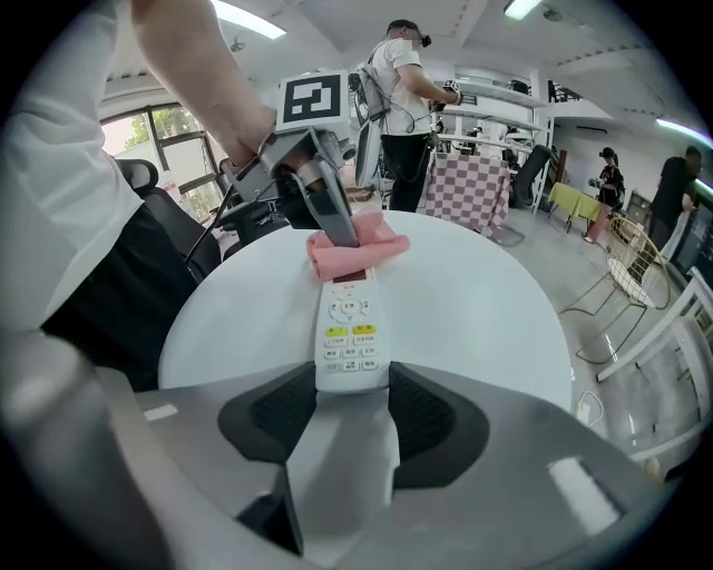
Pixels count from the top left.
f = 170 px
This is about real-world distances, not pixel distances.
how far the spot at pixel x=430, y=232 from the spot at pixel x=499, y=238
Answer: 1810 mm
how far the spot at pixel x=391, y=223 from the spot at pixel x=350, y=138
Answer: 175 mm
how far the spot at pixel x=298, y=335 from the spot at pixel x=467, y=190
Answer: 1649 mm
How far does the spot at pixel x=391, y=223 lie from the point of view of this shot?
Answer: 308 mm
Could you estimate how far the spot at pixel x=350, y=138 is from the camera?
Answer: 160 mm
